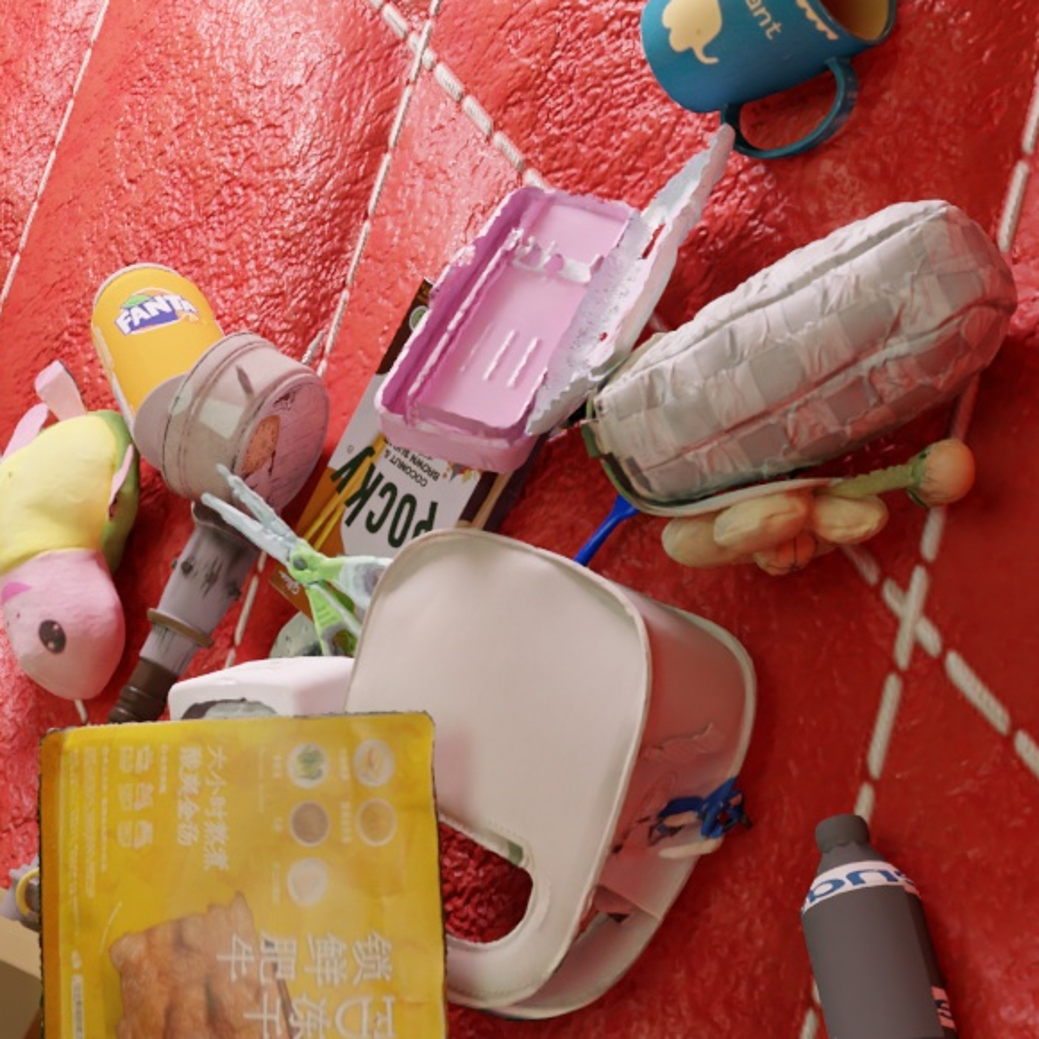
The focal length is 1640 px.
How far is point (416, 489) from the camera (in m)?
0.845
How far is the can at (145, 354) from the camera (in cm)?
104.5
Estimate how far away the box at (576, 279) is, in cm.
77.4
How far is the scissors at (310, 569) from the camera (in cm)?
86.1
